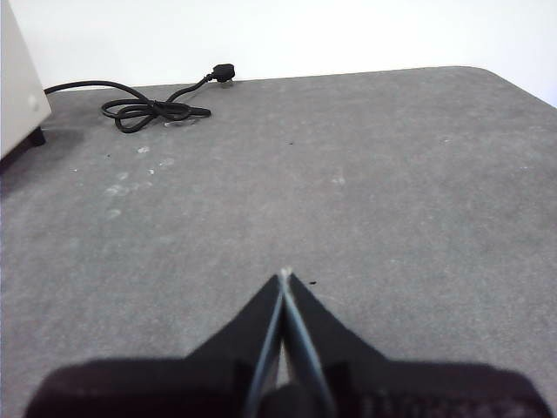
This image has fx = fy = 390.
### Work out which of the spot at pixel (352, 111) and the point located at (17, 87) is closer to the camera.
the point located at (17, 87)

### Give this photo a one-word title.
Tabletop

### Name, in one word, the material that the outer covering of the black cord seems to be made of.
Rubber

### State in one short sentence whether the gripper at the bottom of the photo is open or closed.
The gripper looks closed, with its fingertips together.

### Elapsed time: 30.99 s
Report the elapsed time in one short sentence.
The elapsed time is 30.99 s.

